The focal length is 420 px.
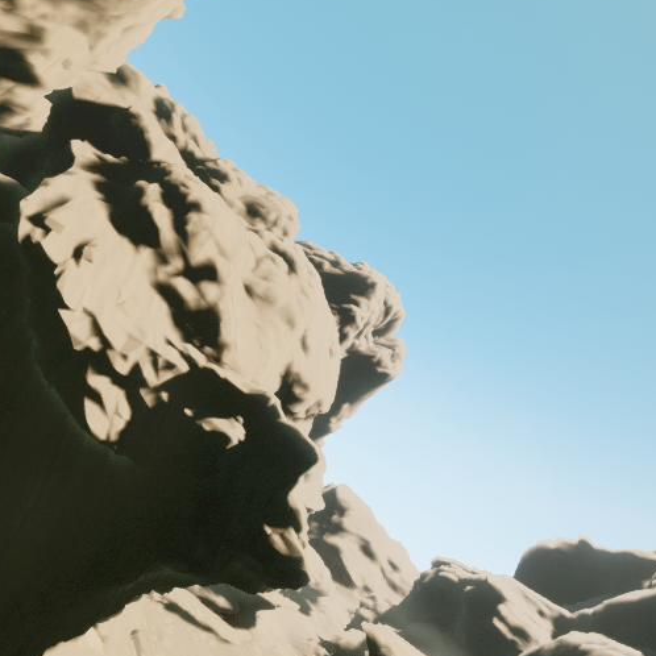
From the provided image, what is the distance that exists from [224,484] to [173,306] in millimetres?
10299

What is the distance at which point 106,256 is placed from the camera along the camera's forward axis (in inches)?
800

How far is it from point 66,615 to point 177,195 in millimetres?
24192

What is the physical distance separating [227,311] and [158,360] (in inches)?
242

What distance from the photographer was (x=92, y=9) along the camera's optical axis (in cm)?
2149

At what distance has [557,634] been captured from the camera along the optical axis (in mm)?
51862

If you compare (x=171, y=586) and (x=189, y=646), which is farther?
(x=189, y=646)

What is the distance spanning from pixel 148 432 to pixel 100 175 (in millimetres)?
19689

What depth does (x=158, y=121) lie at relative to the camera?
39763mm

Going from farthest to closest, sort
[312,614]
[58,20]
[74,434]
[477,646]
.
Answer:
1. [312,614]
2. [477,646]
3. [58,20]
4. [74,434]

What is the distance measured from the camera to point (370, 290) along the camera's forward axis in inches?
2244

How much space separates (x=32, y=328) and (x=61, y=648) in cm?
2479

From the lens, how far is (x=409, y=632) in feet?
175

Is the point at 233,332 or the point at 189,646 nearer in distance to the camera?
the point at 233,332

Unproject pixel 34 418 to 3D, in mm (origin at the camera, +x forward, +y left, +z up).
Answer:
(17036, 12113, -3670)

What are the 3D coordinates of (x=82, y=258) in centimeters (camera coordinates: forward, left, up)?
(1897, 1157, 329)

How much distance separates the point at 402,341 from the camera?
7089cm

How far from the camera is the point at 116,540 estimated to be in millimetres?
17169

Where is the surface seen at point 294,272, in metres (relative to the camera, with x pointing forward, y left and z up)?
(34.19, 2.83, 4.70)

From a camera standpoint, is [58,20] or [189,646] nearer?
[58,20]

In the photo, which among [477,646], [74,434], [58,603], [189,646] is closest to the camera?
[58,603]

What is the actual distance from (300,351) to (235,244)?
909cm

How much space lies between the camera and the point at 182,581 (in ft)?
72.5
